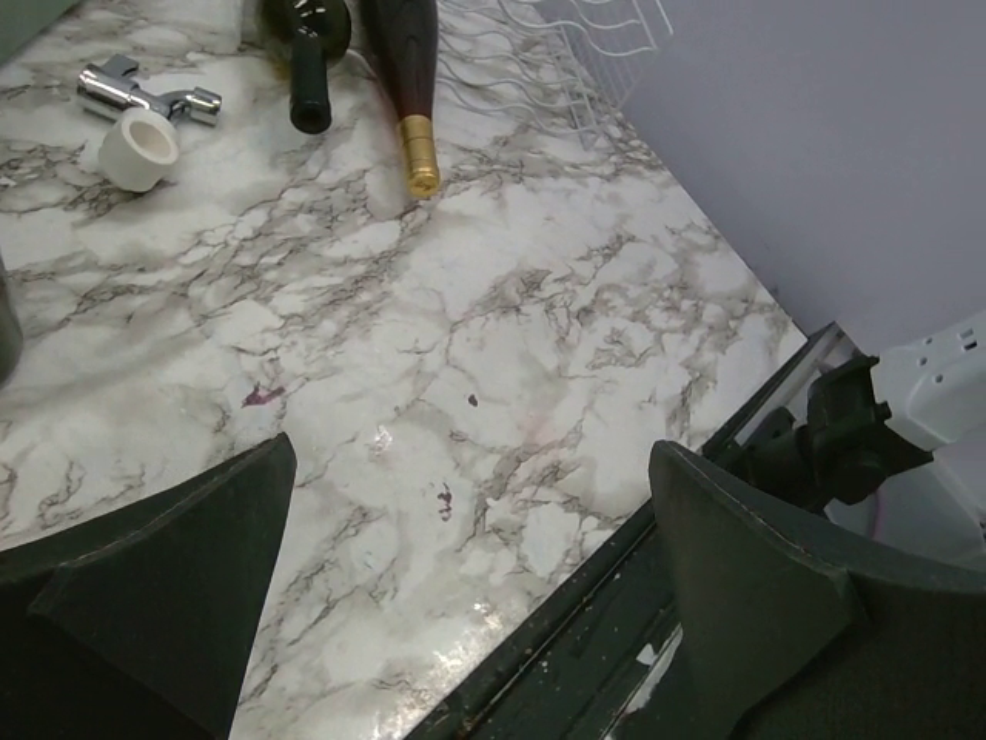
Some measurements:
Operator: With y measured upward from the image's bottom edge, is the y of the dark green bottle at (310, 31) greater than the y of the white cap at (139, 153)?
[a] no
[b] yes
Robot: [b] yes
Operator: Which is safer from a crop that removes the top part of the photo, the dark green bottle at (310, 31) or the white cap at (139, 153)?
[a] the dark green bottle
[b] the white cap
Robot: [b] the white cap
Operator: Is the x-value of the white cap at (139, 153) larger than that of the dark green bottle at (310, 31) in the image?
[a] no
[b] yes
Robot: [a] no
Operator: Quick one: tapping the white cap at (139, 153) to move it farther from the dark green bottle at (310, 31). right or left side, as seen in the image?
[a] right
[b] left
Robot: [a] right
